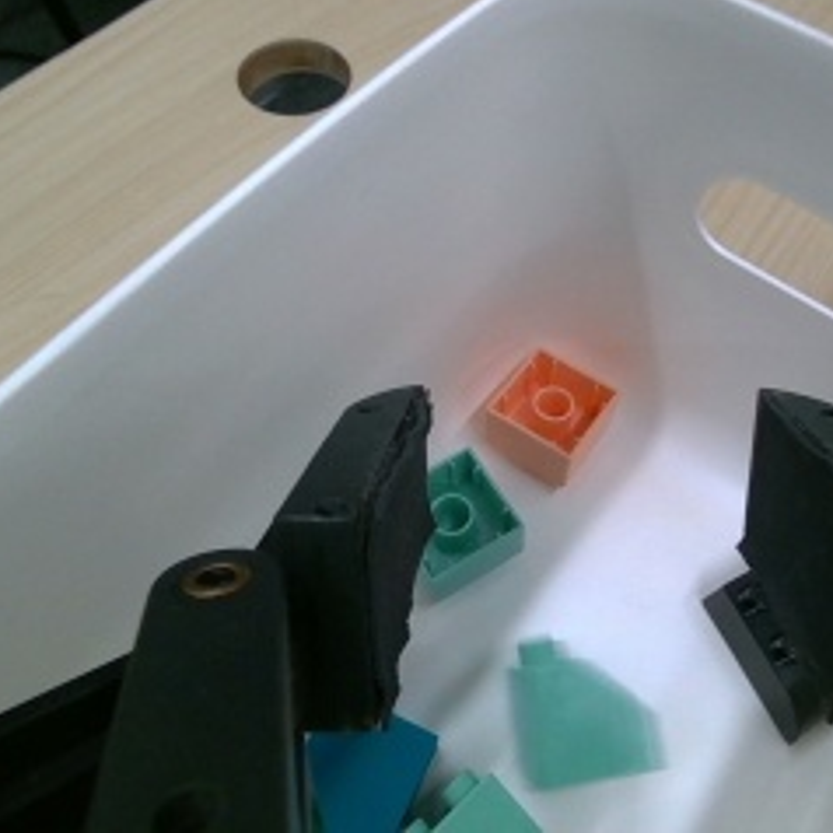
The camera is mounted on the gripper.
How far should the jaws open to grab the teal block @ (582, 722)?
0.035 meters
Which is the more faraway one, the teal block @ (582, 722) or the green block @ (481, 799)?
The teal block
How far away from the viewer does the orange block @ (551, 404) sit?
0.246 meters
